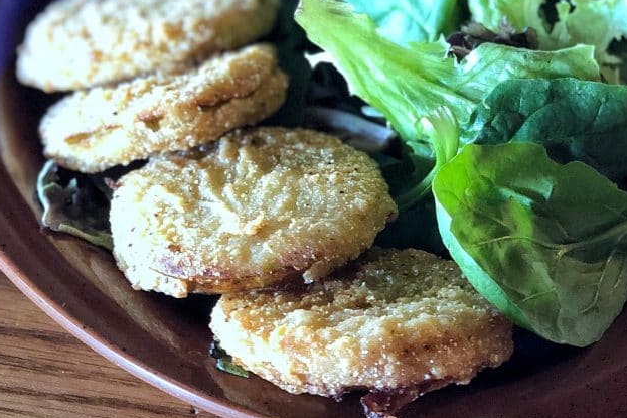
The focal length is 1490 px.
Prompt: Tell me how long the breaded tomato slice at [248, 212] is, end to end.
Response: 6.8 centimeters

